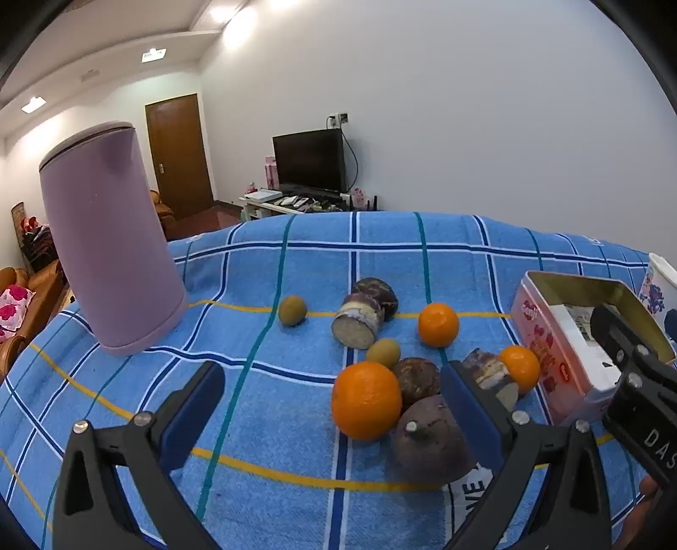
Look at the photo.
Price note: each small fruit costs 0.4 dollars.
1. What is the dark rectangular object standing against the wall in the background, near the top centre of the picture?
A television or monitor
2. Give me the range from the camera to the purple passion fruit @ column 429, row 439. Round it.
roughly 10 centimetres
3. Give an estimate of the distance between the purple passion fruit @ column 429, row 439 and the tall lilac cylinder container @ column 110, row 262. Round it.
roughly 28 centimetres
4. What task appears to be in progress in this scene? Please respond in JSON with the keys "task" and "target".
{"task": "picking up an item with a gripper", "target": "one of the fruits on the table"}
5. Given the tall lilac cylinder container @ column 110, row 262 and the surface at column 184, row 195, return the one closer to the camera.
the tall lilac cylinder container @ column 110, row 262
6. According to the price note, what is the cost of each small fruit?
Each small fruit costs 0.4 dollars.
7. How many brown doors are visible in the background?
One door
